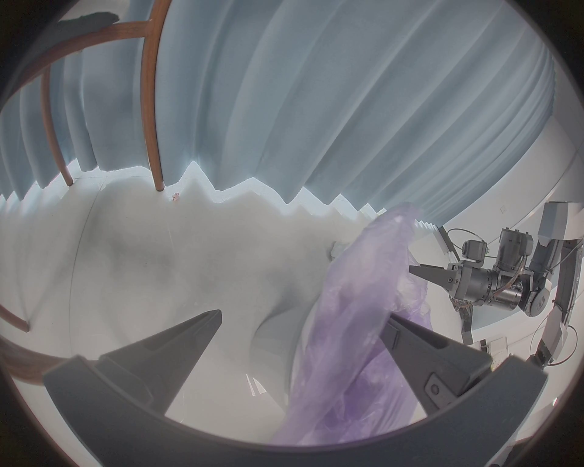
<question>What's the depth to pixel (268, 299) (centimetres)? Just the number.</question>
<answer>36</answer>
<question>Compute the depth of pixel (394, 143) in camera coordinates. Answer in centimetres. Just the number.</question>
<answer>48</answer>
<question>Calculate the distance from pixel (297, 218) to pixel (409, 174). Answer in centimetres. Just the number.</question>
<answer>60</answer>
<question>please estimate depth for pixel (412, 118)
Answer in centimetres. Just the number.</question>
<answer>39</answer>
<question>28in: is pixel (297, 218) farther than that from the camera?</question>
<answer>No.</answer>
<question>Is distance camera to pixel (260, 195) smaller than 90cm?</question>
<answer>Yes.</answer>
